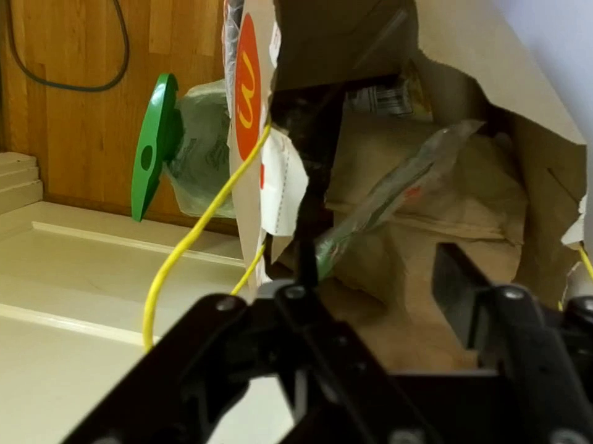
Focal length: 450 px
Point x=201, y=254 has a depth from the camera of 109.0 centimetres.
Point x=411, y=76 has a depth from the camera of 36.7 centimetres.
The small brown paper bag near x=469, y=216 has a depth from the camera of 36.7 centimetres.
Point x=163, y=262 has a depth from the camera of 103.4 centimetres.
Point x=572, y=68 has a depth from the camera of 45.3 centimetres.
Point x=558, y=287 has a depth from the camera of 35.4 centimetres.
